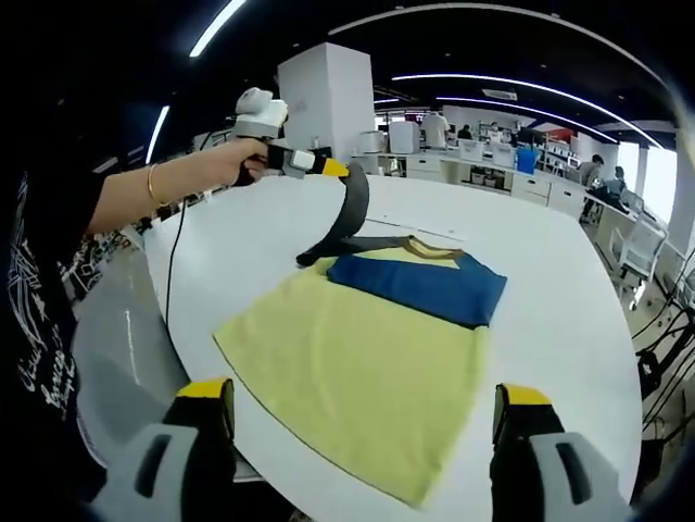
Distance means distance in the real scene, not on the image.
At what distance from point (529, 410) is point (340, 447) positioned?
0.18 m

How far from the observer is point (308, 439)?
0.18 metres

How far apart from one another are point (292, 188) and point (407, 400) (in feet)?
3.92

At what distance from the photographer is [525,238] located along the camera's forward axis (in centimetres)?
50.0

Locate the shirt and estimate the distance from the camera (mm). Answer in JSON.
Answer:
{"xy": [358, 359], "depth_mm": 268}

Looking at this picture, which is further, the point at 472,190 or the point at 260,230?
the point at 472,190

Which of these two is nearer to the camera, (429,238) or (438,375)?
(438,375)

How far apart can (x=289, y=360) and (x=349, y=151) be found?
3075 mm

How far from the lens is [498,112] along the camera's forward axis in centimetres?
423.2

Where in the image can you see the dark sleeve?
[345,218]

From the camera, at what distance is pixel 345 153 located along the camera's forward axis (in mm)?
2723

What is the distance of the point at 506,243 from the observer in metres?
0.48

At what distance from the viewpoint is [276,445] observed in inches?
7.00

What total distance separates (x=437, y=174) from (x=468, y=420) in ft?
8.00

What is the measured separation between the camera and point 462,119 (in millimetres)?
4965

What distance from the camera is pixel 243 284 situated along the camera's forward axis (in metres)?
0.42

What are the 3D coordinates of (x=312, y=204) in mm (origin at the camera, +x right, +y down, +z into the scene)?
(-179, -275, 818)

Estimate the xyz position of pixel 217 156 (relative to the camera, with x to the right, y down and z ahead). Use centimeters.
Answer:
(-17.1, -14.6, 20.7)

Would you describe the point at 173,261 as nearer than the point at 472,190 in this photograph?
Yes
